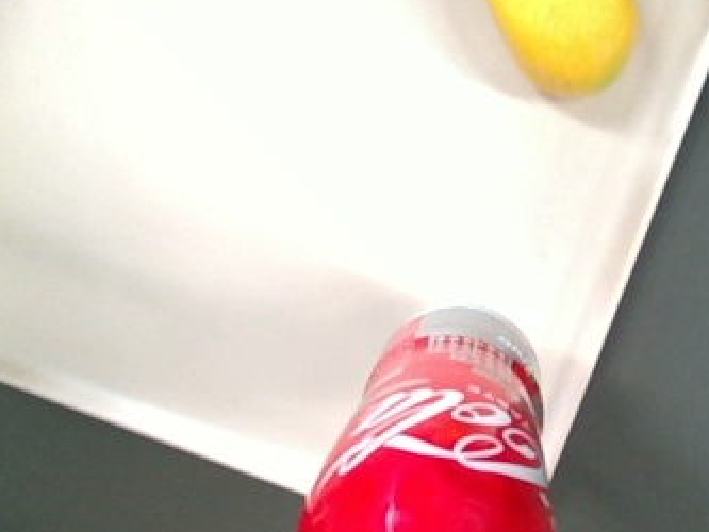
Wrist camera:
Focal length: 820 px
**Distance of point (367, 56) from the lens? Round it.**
It's 34 centimetres away.

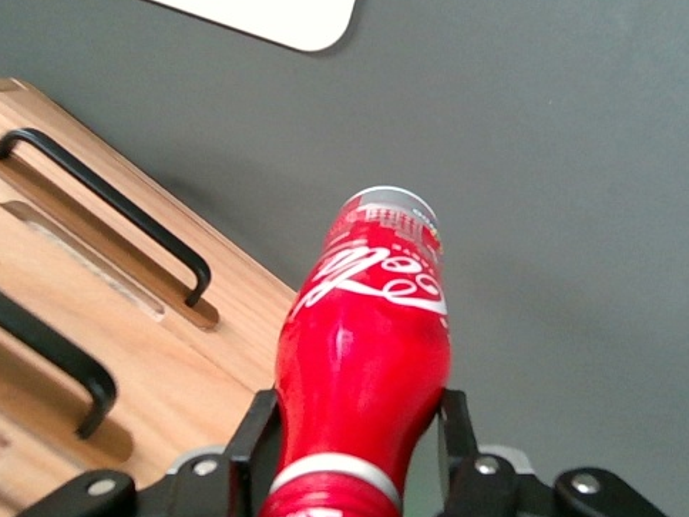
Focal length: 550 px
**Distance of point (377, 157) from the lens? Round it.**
It's 49 centimetres away.

